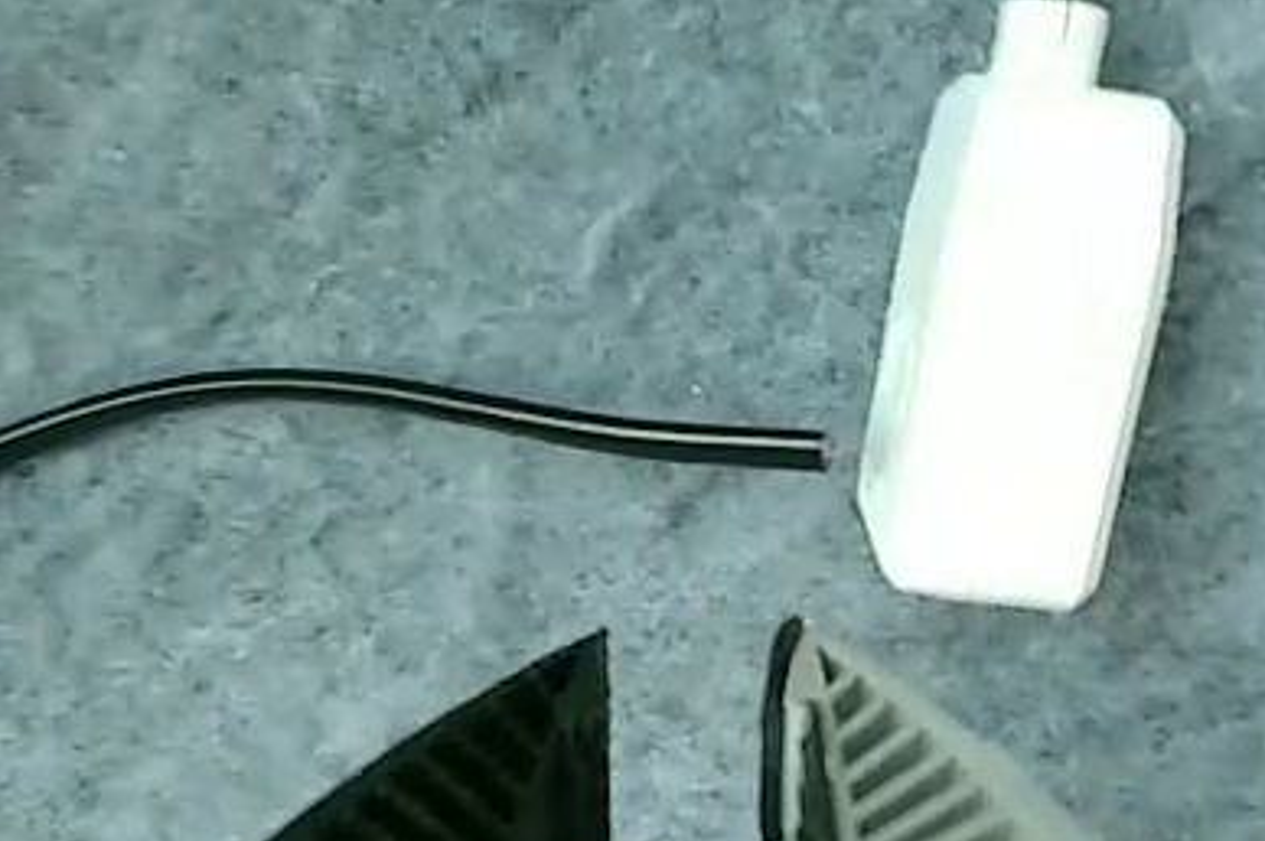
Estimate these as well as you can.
the socket breadth (meters) ... 0.025
the socket tip-to-tip length (meters) ... 0.055
the socket depth from viewpoint (meters) ... 0.134
